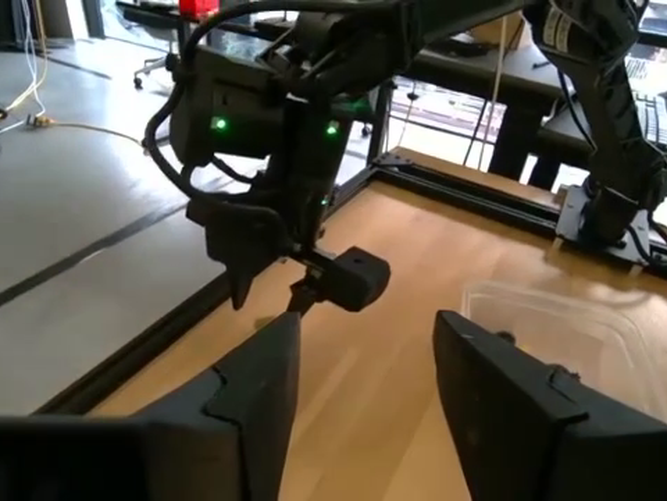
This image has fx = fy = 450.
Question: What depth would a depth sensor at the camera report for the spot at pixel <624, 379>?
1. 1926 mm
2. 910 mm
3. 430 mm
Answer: 3.

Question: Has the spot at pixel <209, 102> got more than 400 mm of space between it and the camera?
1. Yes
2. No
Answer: 2.

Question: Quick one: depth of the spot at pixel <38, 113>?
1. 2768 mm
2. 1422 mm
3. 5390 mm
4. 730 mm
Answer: 1.

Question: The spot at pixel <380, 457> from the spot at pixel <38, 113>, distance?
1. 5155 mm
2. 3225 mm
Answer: 2.

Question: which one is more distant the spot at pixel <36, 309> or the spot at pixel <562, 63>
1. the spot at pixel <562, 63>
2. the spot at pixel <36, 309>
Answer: 2.

